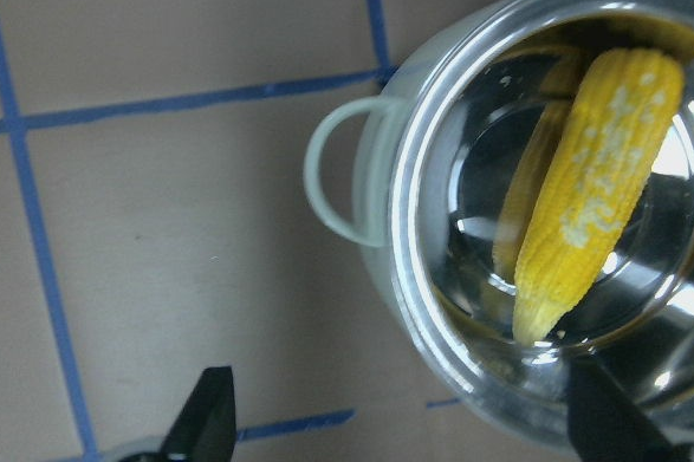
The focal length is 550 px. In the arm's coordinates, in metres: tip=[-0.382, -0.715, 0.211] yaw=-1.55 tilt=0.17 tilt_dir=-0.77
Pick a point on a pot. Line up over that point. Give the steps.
Pot: pixel (675, 301)
Spot straight below the gripper: (337, 263)
Offset right in the picture ≈ 0.204 m
Offset up in the picture ≈ -0.020 m
Picture right, in the arm's axes = (cos(yaw), sin(yaw)) = (cos(-1.55), sin(-1.55)) = (0.021, -1.000)
Picture up, in the arm's axes = (-sin(yaw), cos(yaw)) = (1.000, 0.021)
Move = offset right × picture right + offset up × picture up = 0.204 × (0.021, -1.000) + (-0.020) × (1.000, 0.021) = (-0.016, -0.204) m
Goal = tip + move = (-0.382, -0.715) + (-0.016, -0.204) = (-0.398, -0.919) m
Distance to move = √((-0.016)² + (-0.204)²) = 0.205 m
Lined up before moving (within 0.02 m)? 0.205 ≥ 0.02, so no
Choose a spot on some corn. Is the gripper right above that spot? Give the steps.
Corn: pixel (626, 106)
Spot straight below the gripper: (337, 263)
Offset right in the picture ≈ 0.146 m
Offset up in the picture ≈ 0.094 m
Picture right, in the arm's axes = (cos(yaw), sin(yaw)) = (cos(-1.55), sin(-1.55)) = (0.021, -1.000)
Picture up, in the arm's axes = (-sin(yaw), cos(yaw)) = (1.000, 0.021)
Move = offset right × picture right + offset up × picture up = 0.146 × (0.021, -1.000) + 0.094 × (1.000, 0.021) = (0.097, -0.144) m
Goal = tip + move = (-0.382, -0.715) + (0.097, -0.144) = (-0.285, -0.859) m
Distance to move = √(0.097² + (-0.144)²) = 0.174 m
Lined up (within 0.02 m)? 0.174 ≥ 0.02, so no
